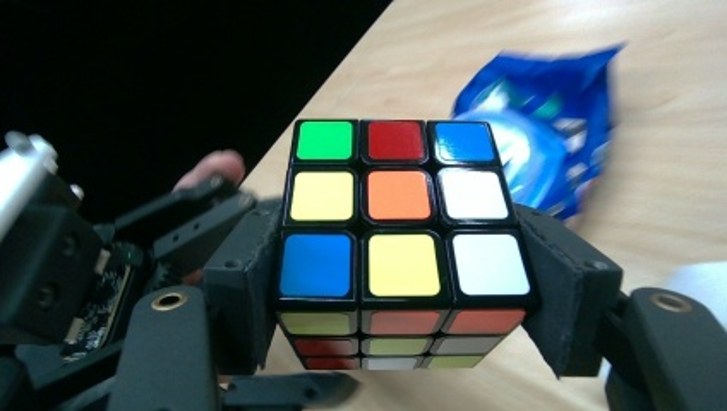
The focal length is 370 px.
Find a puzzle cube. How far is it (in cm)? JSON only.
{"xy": [405, 290], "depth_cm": 7.7}
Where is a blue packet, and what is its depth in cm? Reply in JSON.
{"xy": [540, 98], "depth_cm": 26.8}
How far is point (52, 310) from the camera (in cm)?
12.1
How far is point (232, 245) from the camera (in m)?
0.074
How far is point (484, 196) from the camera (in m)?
0.092
